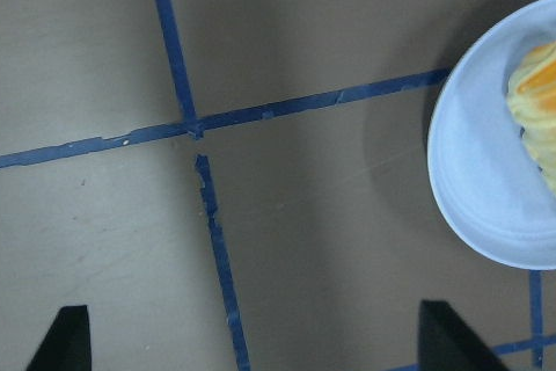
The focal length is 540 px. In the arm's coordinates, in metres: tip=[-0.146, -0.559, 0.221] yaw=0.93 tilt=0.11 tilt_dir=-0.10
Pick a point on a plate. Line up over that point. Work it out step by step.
Plate: at (495, 198)
Where the gripper would land: (209, 138)
Gap right in the image ~ 0.214 m
Gap up in the image ~ -0.054 m
Image right, in the arm's axes = (cos(yaw), sin(yaw)) = (cos(0.93), sin(0.93)) = (0.598, 0.802)
Image up, in the arm's axes = (-sin(yaw), cos(yaw)) = (-0.802, 0.598)
Move = gap right * image right + gap up * image up = 0.214 * (0.598, 0.802) + (-0.054) * (-0.802, 0.598) = (0.171, 0.139) m
New position = tip + move = (-0.146, -0.559) + (0.171, 0.139) = (0.025, -0.420) m
Distance to move = sqrt(0.171**2 + 0.139**2) = 0.220 m
Lined up before the move (within 0.02 m)? 0.220 >= 0.02, so no
